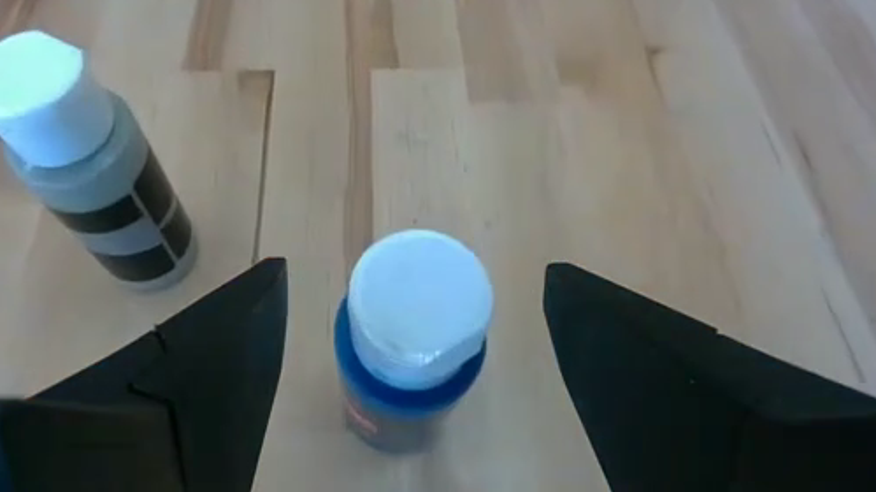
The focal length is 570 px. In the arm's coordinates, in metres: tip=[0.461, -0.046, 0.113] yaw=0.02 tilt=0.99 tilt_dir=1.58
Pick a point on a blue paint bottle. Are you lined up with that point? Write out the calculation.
Blue paint bottle: pixel (411, 336)
Spot straight below the gripper: (419, 283)
Offset right in the image ≈ -0.002 m
Offset up in the image ≈ -0.012 m
Image right, in the arm's axes = (cos(yaw), sin(yaw)) = (cos(0.02), sin(0.02)) = (1.000, 0.020)
Image up, in the arm's axes = (-sin(yaw), cos(yaw)) = (-0.020, 1.000)
Move = offset right · image right + offset up · image up = -0.002 · (1.000, 0.020) + (-0.012) · (-0.020, 1.000) = (-0.002, -0.012) m
Goal = tip + move = (0.461, -0.046) + (-0.002, -0.012) = (0.459, -0.058) m
Distance to move = √((-0.002)² + (-0.012)²) = 0.012 m
Lined up (within 0.02 m)? 0.012 < 0.02, so yes
